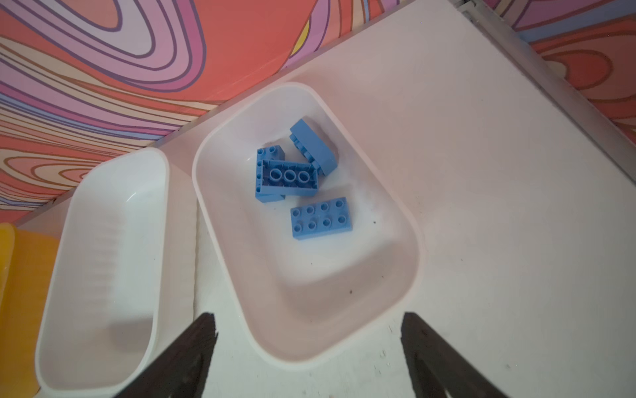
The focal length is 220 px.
Operator: The white tub near 414,248: how far in front of the fingers, along the direction the hand points?
(A) 0.08 m
(B) 0.14 m
(C) 0.04 m
Robot: (A) 0.08 m
Operator: Would the gripper have to move left or right to meet the white tub near 414,248?
(A) right
(B) left
Robot: (A) right
